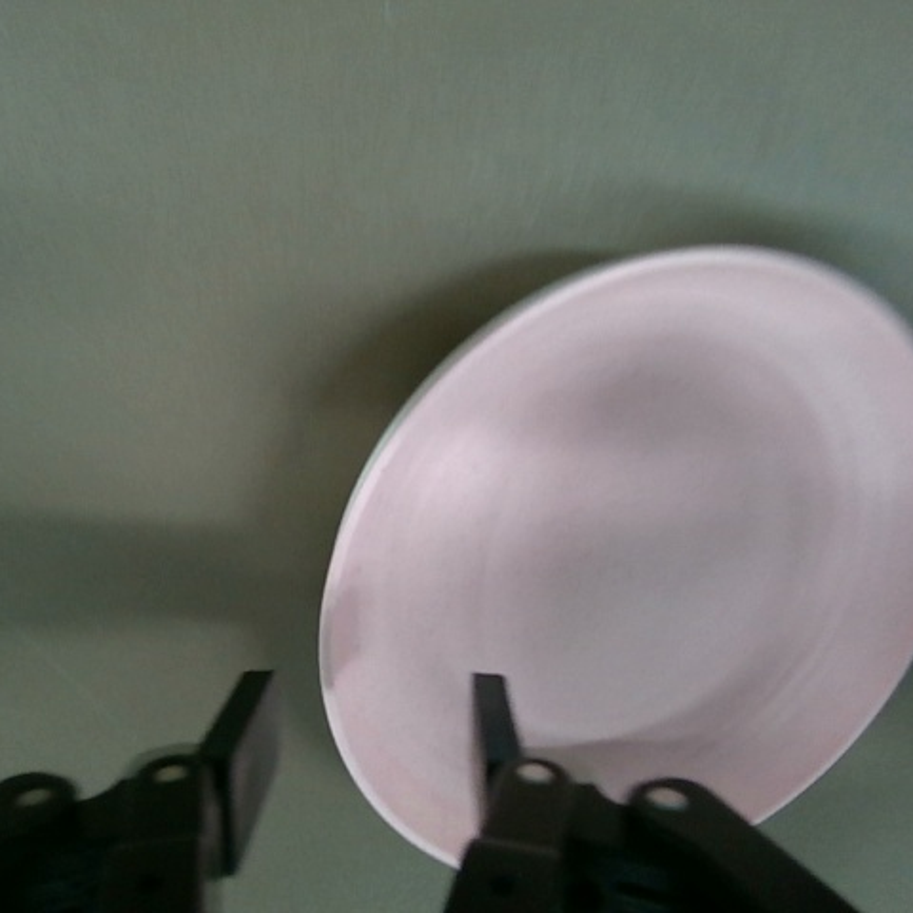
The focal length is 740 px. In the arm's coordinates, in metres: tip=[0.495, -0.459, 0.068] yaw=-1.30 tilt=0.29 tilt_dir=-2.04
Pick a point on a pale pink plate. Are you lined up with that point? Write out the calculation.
Pale pink plate: at (666, 505)
Going straight down, the gripper lands at: (353, 677)
Gap right in the image: about 0.095 m
Gap up in the image: about 0.033 m
Image right, in the arm's axes = (cos(yaw), sin(yaw)) = (cos(-1.30), sin(-1.30)) = (0.267, -0.964)
Image up, in the arm's axes = (-sin(yaw), cos(yaw)) = (0.964, 0.267)
Move = gap right * image right + gap up * image up = 0.095 * (0.267, -0.964) + 0.033 * (0.964, 0.267) = (0.057, -0.083) m
New position = tip + move = (0.495, -0.459) + (0.057, -0.083) = (0.552, -0.542) m
Distance to move = sqrt(0.057^2 + (-0.083)^2) = 0.101 m
Lined up (within 0.02 m)? 0.101 >= 0.02, so no
